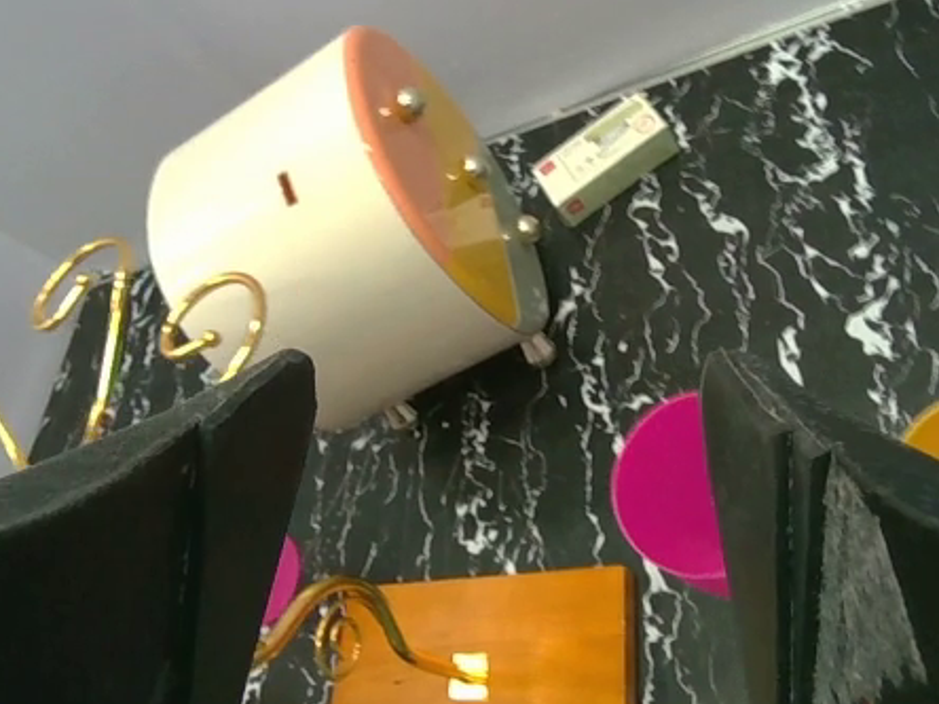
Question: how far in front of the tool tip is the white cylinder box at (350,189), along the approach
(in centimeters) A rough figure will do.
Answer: 26

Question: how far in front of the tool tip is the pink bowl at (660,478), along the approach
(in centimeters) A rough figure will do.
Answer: 9

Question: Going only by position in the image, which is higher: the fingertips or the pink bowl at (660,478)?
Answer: the fingertips

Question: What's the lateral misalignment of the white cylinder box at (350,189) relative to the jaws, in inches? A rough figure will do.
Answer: left: 4

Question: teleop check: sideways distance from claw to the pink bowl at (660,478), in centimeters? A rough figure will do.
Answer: right: 6

